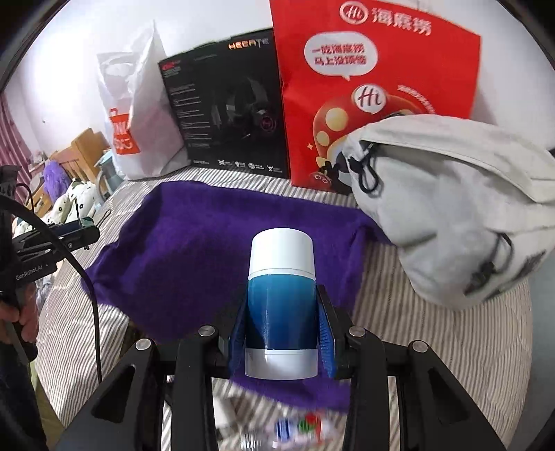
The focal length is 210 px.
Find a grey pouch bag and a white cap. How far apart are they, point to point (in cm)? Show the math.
Grey pouch bag: at (451, 208), depth ≈ 12.1 cm
White cap: at (282, 253), depth ≈ 10.0 cm
Gap across the image ≈ 13.0 cm
Depth gap = 12.1 - 10.0 = 2.1 cm
Distance = √(gap across the image² + depth gap²) = √(13.0² + 2.1²) = 13.2 cm
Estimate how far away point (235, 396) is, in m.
0.161
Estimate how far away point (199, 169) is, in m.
0.391
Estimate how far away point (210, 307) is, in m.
0.218
